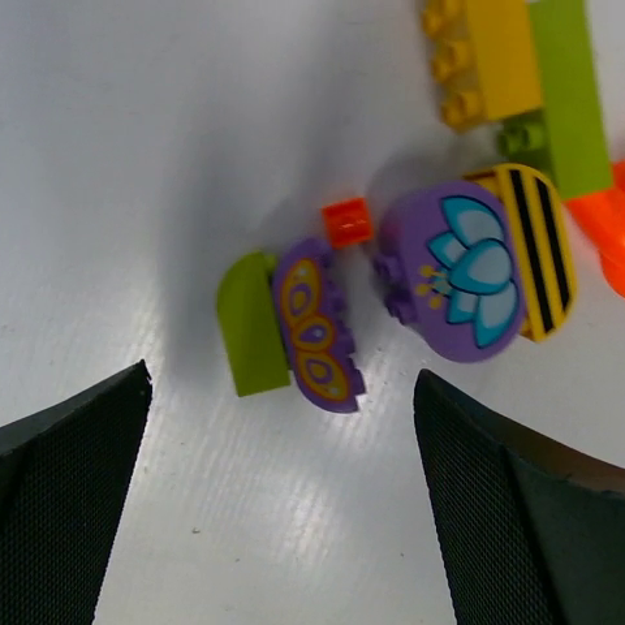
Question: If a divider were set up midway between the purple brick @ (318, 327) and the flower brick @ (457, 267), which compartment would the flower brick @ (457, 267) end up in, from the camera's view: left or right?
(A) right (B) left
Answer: A

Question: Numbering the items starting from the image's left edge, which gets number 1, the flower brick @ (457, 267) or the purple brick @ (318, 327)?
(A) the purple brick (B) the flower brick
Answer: A

